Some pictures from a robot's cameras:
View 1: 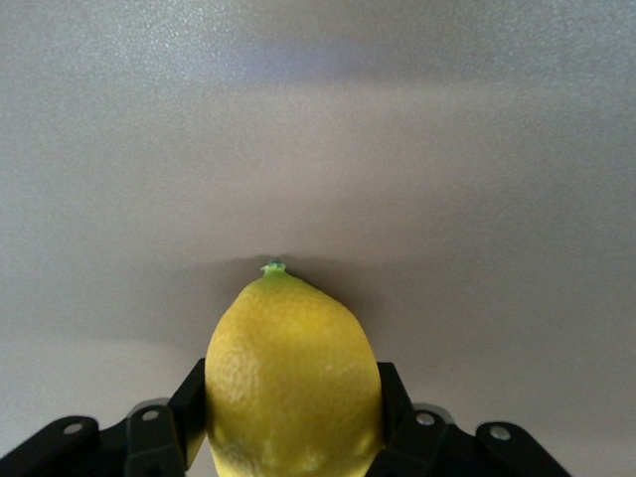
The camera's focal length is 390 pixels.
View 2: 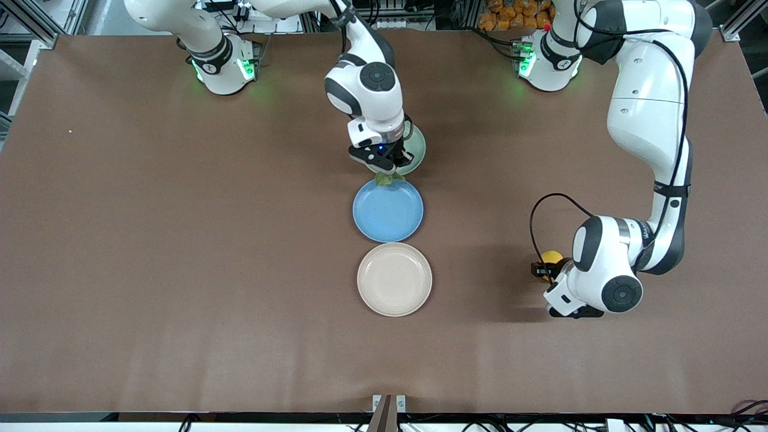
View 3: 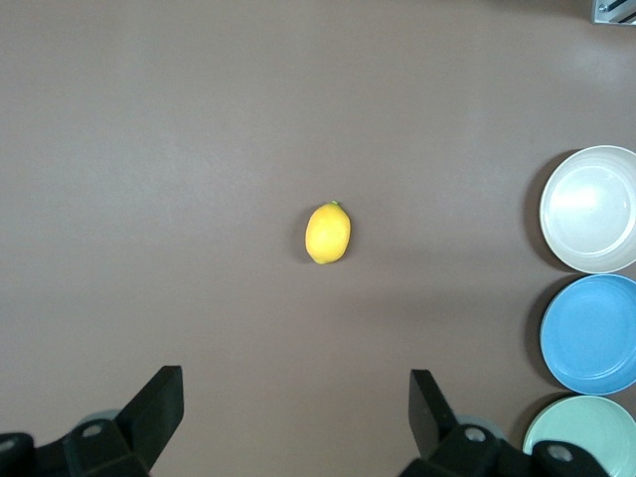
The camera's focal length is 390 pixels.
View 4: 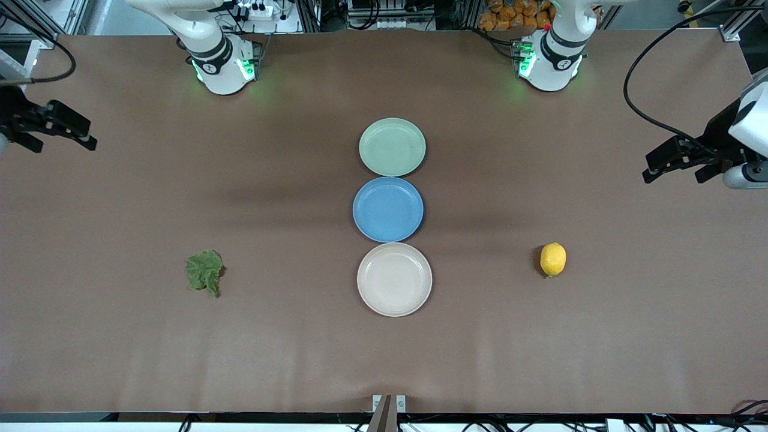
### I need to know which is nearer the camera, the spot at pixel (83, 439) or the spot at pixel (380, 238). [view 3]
the spot at pixel (83, 439)

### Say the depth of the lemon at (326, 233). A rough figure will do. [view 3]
about 53 cm

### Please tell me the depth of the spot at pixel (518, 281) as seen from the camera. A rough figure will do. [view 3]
about 62 cm

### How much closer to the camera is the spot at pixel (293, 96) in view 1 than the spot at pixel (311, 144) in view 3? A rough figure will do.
46 cm

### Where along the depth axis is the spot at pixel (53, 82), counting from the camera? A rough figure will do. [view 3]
about 56 cm

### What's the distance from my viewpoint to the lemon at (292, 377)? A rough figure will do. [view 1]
about 11 cm

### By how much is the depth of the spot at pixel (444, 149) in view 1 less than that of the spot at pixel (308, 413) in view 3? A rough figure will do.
48 cm

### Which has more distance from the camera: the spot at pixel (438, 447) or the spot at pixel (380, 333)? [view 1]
the spot at pixel (380, 333)

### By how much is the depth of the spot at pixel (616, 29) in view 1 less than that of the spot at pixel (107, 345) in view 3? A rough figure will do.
48 cm

